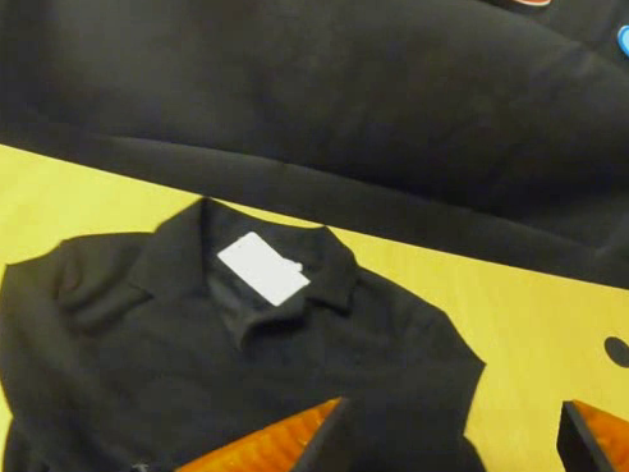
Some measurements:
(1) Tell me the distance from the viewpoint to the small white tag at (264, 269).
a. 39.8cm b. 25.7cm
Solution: a
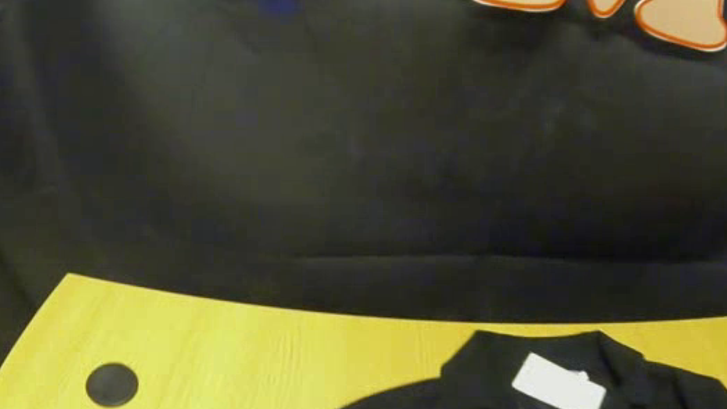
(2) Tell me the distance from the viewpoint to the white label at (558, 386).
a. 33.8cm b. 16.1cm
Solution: a
